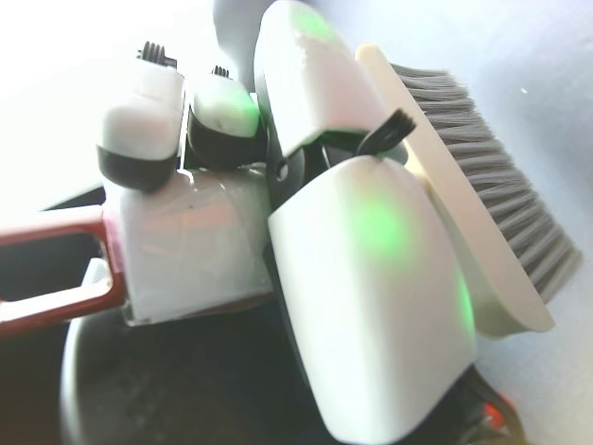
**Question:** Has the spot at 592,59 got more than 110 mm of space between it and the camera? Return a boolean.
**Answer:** True

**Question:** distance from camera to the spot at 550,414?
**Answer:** 285 mm.

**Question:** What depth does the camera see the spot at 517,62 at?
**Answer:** 186 mm.

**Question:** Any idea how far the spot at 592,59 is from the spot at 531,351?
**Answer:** 255 mm.

